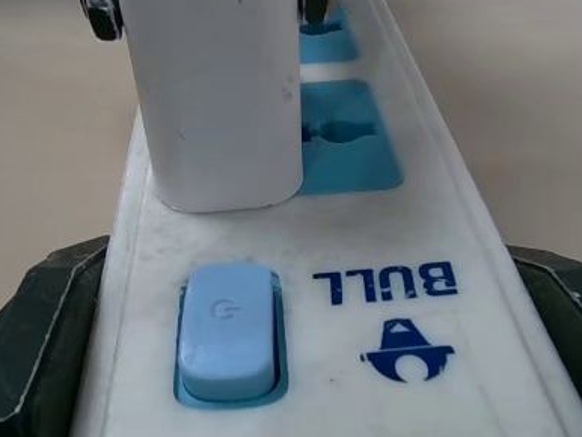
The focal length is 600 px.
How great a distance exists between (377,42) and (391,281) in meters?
0.064

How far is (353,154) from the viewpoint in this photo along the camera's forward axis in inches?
3.63

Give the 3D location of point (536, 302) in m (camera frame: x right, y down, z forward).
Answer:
(0.031, 0.011, 0.078)

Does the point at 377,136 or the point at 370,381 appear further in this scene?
the point at 377,136

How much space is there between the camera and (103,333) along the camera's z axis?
0.230 feet

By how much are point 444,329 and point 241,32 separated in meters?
0.042

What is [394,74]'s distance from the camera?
111 mm

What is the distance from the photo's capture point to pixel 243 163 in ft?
0.262

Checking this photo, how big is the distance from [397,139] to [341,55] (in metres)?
0.030

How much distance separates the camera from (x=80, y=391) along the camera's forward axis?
66mm

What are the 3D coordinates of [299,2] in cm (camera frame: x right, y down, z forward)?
(0.1, -2.6, 7.2)

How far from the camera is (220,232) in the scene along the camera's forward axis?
0.268 ft

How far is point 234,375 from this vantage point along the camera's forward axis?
2.51 inches

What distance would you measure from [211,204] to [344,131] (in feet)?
0.092

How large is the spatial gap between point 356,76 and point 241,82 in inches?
1.71

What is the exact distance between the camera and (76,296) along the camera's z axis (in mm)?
71

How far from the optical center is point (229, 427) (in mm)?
62

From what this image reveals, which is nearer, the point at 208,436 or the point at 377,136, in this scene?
the point at 208,436

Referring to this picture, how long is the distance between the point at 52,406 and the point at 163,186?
3.2 cm

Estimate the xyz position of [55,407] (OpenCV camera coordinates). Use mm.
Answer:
(-25, 20, 61)
